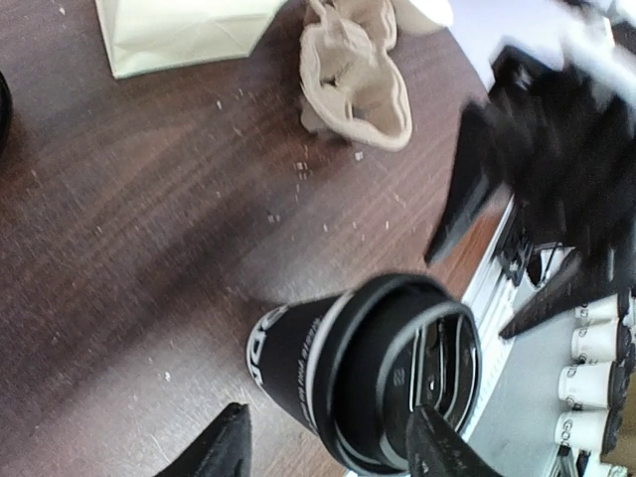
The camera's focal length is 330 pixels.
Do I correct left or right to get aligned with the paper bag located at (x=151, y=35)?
Left!

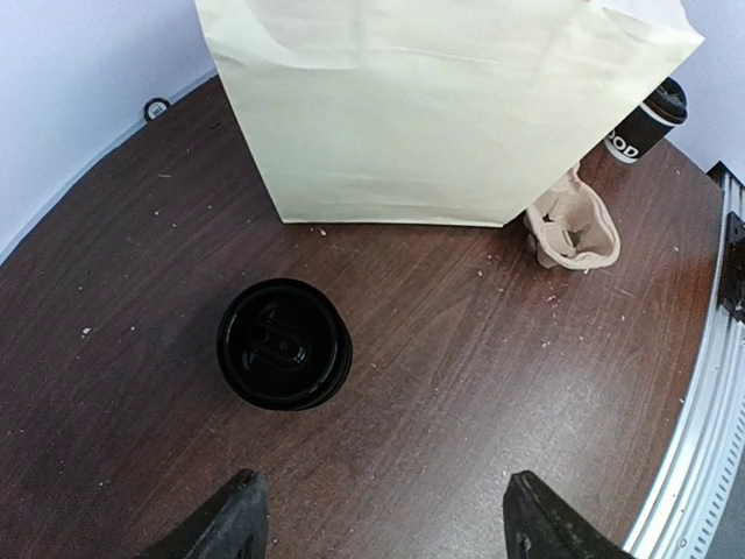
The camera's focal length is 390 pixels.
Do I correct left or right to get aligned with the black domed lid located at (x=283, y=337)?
Left!

